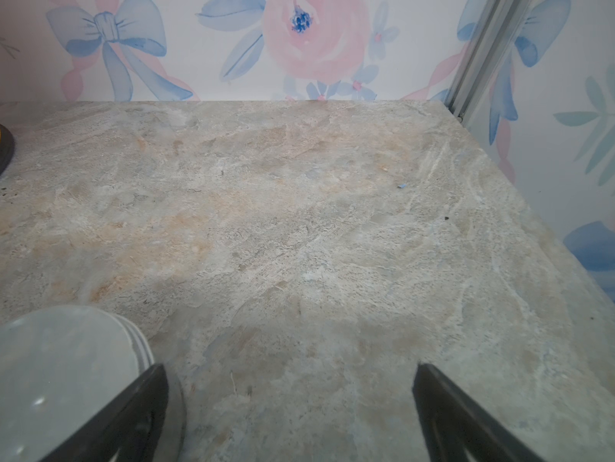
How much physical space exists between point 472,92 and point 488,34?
2.70 inches

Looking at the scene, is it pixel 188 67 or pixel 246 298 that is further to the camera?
pixel 188 67

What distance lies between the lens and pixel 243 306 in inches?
7.19

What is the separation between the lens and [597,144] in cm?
25.5

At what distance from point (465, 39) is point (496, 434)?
0.476 meters

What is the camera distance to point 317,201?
25.3 cm

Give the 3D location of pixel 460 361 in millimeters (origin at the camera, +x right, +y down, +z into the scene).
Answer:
(98, 78, 169)

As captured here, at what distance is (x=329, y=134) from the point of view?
1.087ft

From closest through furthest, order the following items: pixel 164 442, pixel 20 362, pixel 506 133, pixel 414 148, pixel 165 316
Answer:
pixel 20 362 < pixel 164 442 < pixel 165 316 < pixel 414 148 < pixel 506 133

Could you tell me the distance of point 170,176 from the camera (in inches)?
10.44

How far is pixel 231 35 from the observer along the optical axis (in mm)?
352

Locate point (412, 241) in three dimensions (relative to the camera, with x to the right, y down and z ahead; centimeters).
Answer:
(9.1, 0.8, 23.0)

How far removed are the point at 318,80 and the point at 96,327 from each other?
1.339 feet

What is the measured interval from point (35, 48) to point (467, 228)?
56.8 centimetres

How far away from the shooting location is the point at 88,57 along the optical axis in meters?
0.345

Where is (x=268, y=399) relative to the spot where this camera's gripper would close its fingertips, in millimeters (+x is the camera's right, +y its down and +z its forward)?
(-19, 40, 54)

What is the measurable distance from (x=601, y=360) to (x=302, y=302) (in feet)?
0.652

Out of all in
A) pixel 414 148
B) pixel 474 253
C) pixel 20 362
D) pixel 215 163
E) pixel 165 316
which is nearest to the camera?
pixel 20 362

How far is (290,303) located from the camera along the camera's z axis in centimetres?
18.7

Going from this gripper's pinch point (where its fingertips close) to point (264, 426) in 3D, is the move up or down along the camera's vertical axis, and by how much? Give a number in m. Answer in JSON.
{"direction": "down", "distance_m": 0.049}

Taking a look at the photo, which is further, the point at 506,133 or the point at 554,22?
the point at 506,133

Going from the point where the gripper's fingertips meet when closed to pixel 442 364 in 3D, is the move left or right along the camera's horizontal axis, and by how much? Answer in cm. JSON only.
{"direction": "right", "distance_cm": 8.9}

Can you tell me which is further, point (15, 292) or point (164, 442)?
point (15, 292)

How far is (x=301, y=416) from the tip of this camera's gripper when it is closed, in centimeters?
6.8

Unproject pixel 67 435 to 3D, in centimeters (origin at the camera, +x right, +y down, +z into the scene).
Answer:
(-7.8, 6.2, 8.0)

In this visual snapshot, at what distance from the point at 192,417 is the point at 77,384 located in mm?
71

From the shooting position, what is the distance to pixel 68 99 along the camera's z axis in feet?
1.227
